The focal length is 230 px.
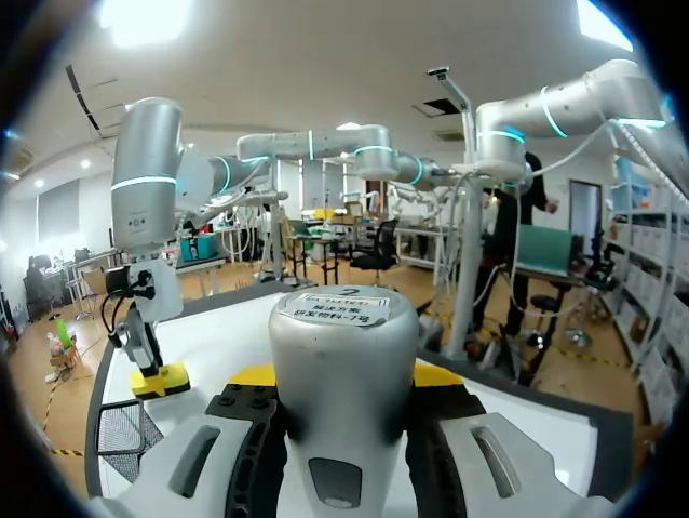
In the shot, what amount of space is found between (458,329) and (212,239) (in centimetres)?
171.0

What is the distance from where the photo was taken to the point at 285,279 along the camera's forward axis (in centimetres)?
234.4

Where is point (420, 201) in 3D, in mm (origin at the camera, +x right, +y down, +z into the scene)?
(1310, -999, 3725)

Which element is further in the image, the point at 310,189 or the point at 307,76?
the point at 310,189

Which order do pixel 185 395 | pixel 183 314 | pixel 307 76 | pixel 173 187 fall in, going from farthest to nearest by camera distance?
pixel 307 76 → pixel 183 314 → pixel 185 395 → pixel 173 187

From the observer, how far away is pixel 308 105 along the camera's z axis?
9.278ft

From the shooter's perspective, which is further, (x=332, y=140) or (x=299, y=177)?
(x=299, y=177)

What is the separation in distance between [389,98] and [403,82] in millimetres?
502

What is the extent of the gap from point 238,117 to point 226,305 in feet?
11.536

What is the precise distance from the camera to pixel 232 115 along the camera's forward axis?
2.719m

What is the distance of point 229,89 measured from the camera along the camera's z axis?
77.72 inches

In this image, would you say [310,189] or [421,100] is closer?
[421,100]

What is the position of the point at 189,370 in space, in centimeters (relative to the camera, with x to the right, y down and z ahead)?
(-30.1, 21.0, 32.8)

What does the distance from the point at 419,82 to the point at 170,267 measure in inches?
119.15

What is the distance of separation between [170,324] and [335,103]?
3381mm

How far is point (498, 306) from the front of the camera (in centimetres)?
202.2

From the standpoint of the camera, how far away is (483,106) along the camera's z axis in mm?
374

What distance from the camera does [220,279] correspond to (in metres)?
3.269

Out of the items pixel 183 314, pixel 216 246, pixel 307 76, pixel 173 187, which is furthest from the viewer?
pixel 307 76

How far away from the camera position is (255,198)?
189.2 centimetres

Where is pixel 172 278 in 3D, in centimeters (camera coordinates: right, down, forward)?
(-22.6, 2.3, 23.8)

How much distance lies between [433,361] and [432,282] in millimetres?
2919

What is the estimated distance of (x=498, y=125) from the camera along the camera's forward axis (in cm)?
35.6
